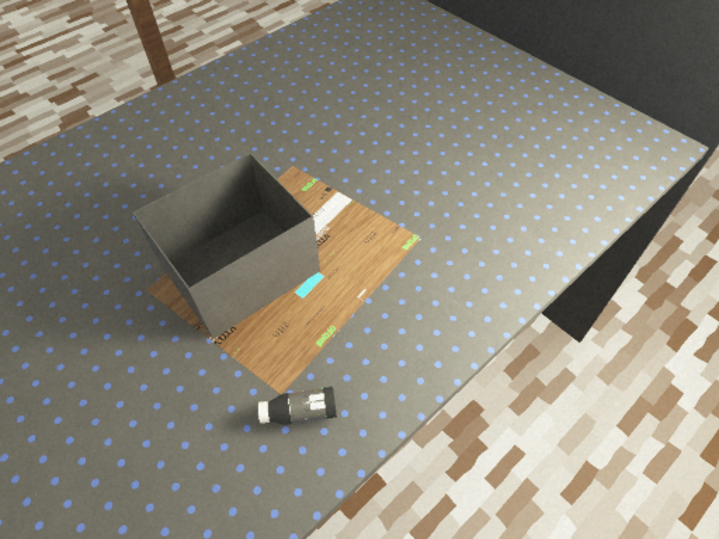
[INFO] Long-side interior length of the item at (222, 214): 213 mm
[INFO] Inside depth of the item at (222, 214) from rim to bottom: 146 mm
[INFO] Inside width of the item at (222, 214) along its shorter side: 182 mm
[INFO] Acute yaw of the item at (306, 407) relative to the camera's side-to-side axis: 9 degrees
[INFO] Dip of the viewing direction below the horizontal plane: 55 degrees
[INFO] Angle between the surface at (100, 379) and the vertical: 90 degrees
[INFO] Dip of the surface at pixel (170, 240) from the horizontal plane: 90 degrees
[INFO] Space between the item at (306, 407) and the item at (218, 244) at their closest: 150 mm
